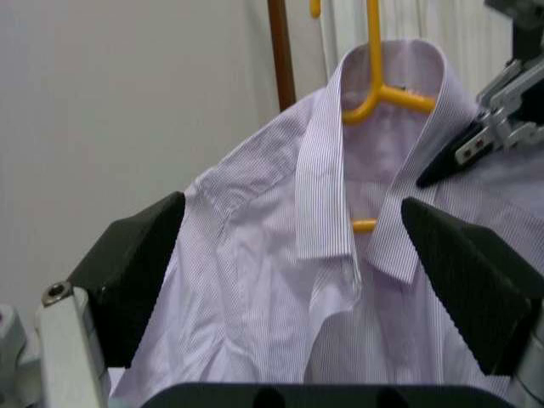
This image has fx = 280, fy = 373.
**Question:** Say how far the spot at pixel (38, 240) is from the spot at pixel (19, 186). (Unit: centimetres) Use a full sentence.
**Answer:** As the crow flies, the spot at pixel (38, 240) to the spot at pixel (19, 186) is 7.6 cm.

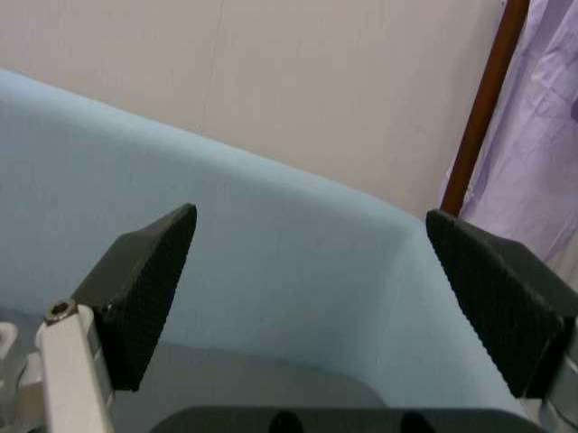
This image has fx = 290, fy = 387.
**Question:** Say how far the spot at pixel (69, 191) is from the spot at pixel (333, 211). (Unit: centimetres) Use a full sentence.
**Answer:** As the crow flies, the spot at pixel (69, 191) to the spot at pixel (333, 211) is 32.4 cm.

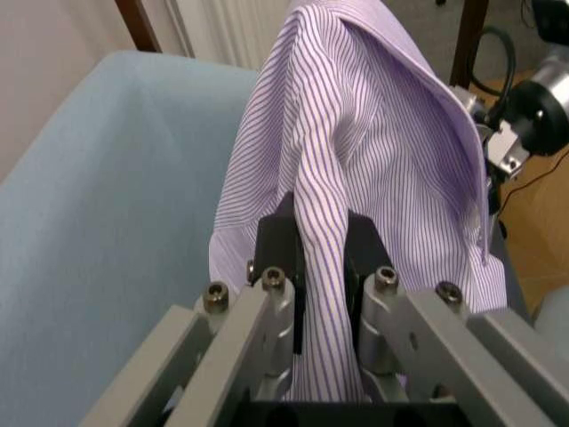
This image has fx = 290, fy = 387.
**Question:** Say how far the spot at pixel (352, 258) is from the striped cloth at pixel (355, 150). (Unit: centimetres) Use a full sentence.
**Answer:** As the crow flies, the spot at pixel (352, 258) to the striped cloth at pixel (355, 150) is 7.0 cm.

